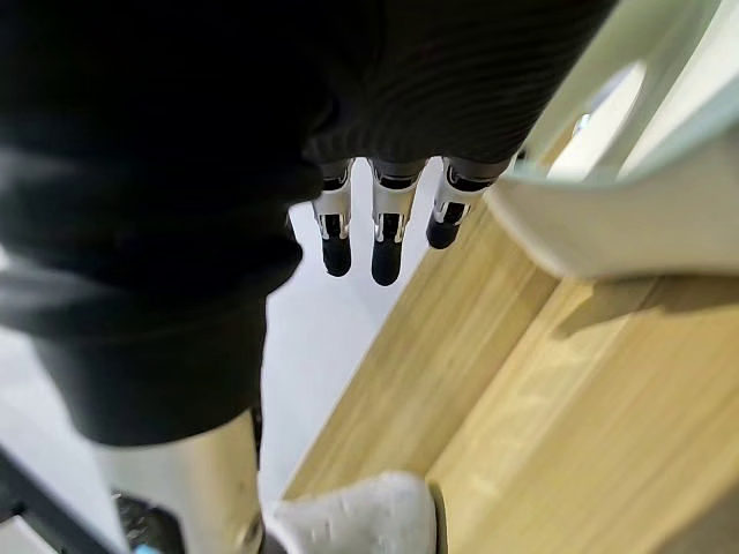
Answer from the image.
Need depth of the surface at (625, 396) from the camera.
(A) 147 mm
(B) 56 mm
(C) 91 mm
(A)
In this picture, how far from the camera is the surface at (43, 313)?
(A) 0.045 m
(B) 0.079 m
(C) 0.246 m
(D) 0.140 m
(A)
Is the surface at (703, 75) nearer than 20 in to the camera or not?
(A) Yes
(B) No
(A)
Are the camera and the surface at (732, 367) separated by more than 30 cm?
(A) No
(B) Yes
(A)
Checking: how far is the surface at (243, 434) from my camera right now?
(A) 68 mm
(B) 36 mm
(A)
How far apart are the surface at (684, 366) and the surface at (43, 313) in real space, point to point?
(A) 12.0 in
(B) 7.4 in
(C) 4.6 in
(B)
